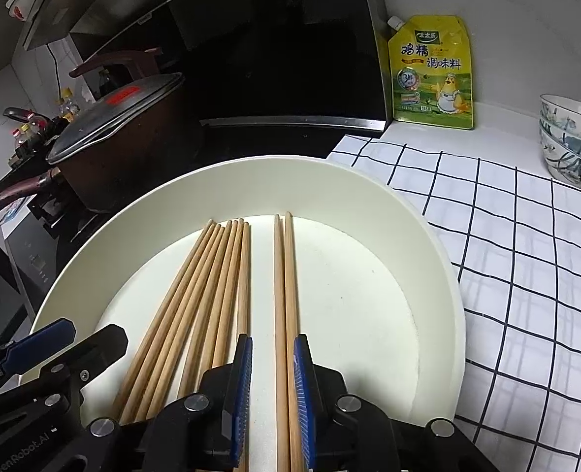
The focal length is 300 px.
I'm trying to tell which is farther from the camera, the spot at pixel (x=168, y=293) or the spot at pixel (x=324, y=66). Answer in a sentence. The spot at pixel (x=324, y=66) is the farther one.
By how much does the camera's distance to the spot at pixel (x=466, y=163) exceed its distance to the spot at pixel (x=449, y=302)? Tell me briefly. Close to 17.4 cm.
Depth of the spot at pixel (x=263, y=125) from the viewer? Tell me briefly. Estimated at 52.0 cm.
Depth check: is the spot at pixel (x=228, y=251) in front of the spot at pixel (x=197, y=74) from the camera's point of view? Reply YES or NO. YES
